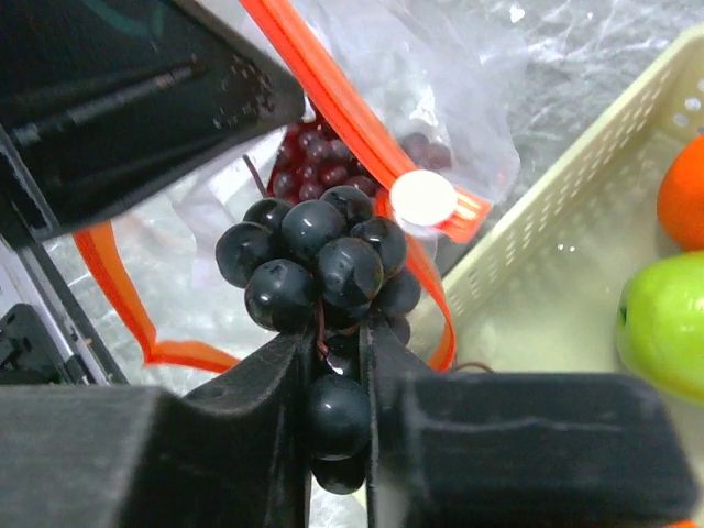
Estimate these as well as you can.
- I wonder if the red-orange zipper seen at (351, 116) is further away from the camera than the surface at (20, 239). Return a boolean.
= true
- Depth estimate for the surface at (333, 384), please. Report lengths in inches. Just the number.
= 4.0
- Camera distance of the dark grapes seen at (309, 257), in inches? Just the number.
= 5.0
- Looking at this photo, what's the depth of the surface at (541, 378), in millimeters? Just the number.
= 35
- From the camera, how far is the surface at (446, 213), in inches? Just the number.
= 4.3
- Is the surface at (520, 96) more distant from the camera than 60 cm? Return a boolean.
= false
